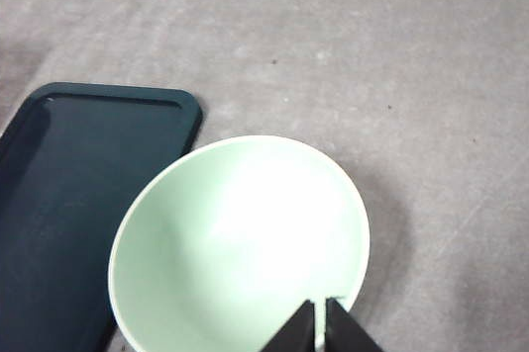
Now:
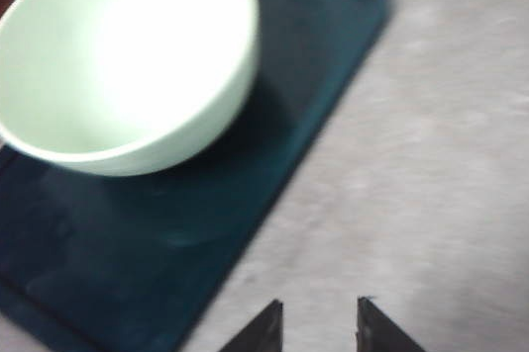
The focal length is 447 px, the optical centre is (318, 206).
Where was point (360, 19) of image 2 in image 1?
[179, 124]
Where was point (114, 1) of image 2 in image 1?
out of view
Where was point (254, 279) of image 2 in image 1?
[124, 345]
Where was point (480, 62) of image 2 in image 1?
[273, 135]
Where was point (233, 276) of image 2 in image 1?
[106, 348]
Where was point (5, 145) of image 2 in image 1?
out of view
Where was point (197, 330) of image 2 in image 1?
out of view
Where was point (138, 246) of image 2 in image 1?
[24, 347]
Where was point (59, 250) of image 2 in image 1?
out of view
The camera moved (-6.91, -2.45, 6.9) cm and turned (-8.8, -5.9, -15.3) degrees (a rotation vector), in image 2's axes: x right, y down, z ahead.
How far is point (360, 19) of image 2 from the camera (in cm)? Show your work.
Same point in image 1: (179, 124)
Lens distortion: small
Corrected for the turn = (179, 124) rotated by (8.8, 5.9, 15.3) degrees = (259, 25)
Parallax in x = 259 - 360 = -101 px
Pixels from centre = 259 - 318 = -59 px
Depth = (focal length * move right - pixels from centre * move ahead) / parallax = (447 * (-6.91) - (-59) * 6.9) / (-101) = (-3088.77 - (-407.1)) / (-101) = -2681.67 / (-101) = 26.6 cm
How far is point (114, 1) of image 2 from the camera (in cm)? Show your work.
Same point in image 1: out of view, so can't triangulate
Depth ≈ 24.4 cm
